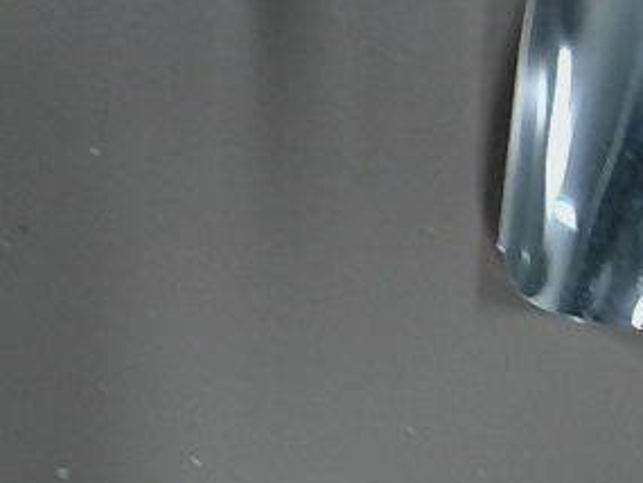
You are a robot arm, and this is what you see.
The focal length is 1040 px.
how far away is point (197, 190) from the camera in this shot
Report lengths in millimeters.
330 millimeters
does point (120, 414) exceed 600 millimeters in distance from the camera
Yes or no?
no
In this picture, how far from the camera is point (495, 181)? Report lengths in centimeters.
34.1 centimeters
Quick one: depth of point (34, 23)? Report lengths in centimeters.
32.5 centimeters
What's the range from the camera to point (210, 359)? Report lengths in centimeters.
32.9 centimeters
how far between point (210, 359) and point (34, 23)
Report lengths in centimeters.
12.0 centimeters
